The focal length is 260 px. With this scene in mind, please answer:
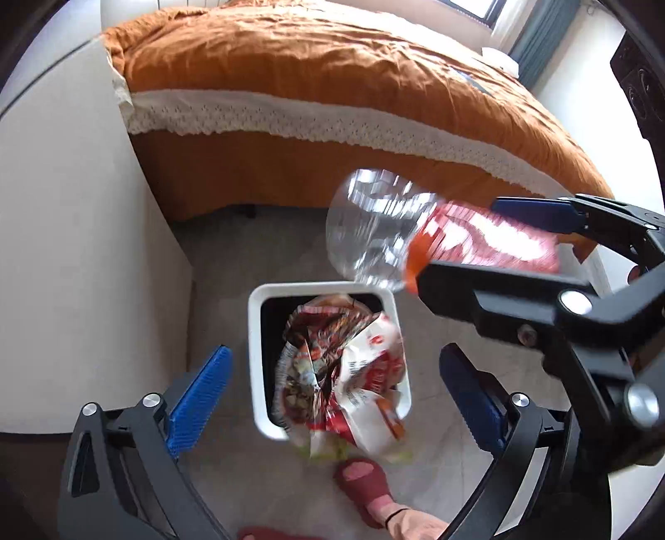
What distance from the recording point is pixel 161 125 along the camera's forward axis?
0.302m

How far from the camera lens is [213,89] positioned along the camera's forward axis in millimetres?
284

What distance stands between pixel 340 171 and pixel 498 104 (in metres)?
0.411

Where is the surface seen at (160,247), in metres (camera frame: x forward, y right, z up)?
(0.346, -0.280, 0.049)

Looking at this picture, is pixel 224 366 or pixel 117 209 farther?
pixel 117 209

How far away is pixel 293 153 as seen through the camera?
43.9cm

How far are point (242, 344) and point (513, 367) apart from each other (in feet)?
2.817

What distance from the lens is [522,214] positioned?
0.354 feet

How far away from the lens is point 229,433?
0.477 metres

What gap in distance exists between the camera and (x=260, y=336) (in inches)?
12.27

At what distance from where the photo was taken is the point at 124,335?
231 mm

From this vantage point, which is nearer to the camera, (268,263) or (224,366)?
(224,366)

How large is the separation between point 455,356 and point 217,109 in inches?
17.58

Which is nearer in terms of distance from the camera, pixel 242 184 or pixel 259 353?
pixel 259 353

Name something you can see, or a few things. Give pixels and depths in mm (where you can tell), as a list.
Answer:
- white cabinet [75, 249]
- bottle [382, 229]
- white square trash bin [258, 357]: 299 mm

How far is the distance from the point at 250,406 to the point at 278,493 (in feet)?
0.766

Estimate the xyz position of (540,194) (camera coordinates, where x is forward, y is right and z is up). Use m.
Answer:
(0.531, 0.605, 0.242)

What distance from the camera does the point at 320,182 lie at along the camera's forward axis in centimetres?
52.9
